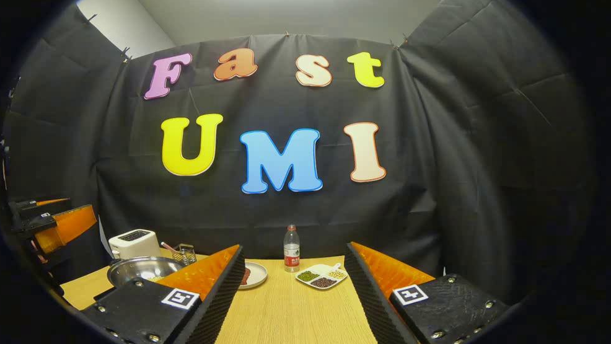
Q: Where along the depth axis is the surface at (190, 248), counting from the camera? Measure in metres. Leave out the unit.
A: 0.690
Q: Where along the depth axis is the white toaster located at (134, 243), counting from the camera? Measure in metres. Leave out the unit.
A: 0.470
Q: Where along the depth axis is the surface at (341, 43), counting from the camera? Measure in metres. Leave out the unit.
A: 0.897
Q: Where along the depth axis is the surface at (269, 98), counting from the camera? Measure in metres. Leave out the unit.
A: 0.833
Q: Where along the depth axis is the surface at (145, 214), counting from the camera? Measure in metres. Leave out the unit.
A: 0.740
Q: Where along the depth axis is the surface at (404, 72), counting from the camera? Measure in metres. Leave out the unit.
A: 0.841
